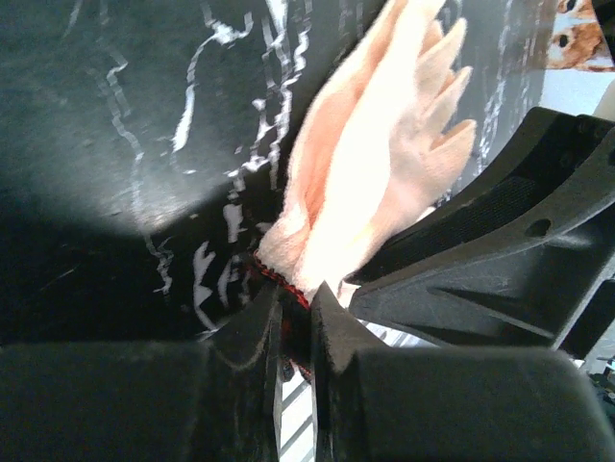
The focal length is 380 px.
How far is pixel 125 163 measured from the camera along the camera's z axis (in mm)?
101

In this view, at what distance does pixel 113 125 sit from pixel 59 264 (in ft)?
0.12

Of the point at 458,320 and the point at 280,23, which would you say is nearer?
the point at 280,23

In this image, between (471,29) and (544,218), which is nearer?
(544,218)

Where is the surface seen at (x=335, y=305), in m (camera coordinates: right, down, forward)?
(0.010, 0.020, 0.107)

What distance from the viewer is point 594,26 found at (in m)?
0.54

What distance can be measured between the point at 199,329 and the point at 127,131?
72 mm

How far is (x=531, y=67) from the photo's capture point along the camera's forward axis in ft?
1.53

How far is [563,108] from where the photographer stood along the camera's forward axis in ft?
1.96

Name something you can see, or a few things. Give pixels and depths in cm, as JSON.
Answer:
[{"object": "cream-white knit glove", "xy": [375, 182], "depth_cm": 15.9}]

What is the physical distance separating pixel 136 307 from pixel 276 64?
0.313ft

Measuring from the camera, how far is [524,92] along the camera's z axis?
46.6 cm

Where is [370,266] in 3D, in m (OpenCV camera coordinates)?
(0.034, 0.015, 0.180)

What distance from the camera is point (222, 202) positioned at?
0.13 m

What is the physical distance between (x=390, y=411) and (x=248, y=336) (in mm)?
58

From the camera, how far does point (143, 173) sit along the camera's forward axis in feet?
0.35

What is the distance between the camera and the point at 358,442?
0.110 ft

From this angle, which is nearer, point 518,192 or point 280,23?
point 280,23
